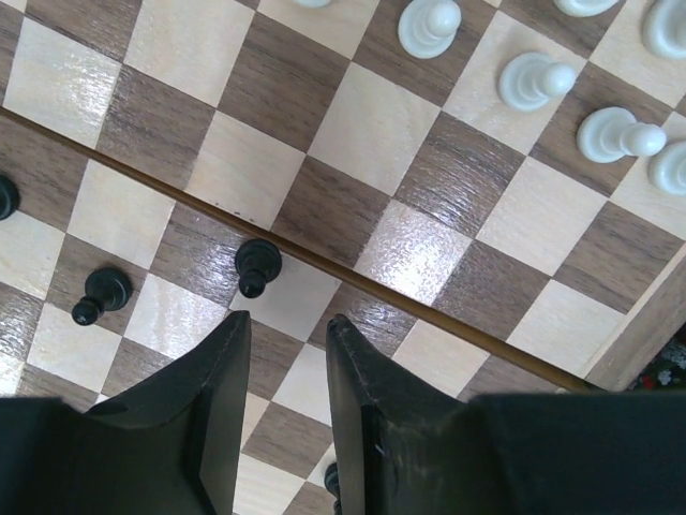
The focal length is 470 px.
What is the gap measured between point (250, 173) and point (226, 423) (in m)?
0.080

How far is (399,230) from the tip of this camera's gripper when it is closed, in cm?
4.7

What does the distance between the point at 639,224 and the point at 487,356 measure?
0.213 feet

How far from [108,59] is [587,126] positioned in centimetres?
14.3

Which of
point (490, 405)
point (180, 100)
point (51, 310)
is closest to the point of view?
point (490, 405)

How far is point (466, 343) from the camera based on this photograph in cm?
17.2

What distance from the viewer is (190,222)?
0.492 feet

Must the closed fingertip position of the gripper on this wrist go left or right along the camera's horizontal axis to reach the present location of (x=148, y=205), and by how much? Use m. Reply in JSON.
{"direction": "left", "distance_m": 0.045}

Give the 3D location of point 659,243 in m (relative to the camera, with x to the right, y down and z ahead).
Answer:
(0.102, -0.005, 0.161)

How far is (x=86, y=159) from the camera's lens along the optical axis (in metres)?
0.141

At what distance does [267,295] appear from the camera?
161mm

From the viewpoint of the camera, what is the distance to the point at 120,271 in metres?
0.154

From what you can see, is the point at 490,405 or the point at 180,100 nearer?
the point at 490,405

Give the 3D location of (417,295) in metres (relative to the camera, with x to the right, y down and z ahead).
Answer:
(0.025, 0.013, 0.163)

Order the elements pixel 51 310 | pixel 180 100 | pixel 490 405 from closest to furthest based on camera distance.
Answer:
pixel 490 405, pixel 180 100, pixel 51 310

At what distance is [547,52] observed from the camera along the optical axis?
140mm

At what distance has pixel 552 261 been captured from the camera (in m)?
0.161

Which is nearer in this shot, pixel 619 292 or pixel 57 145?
pixel 57 145

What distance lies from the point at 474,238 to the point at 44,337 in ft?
0.523

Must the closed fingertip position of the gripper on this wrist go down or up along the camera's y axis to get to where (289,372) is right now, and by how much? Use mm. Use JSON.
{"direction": "down", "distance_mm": 23}

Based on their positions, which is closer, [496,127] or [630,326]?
[496,127]

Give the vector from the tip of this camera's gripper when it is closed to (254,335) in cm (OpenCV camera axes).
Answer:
(-1.4, 0.8, 1.9)

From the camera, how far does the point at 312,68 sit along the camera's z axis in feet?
0.448

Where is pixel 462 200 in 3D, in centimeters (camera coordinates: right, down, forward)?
(3.8, -1.8, 15.2)

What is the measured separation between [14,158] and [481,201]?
15.1 centimetres

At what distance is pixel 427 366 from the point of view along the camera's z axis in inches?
6.87

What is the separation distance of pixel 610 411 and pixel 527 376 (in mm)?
155
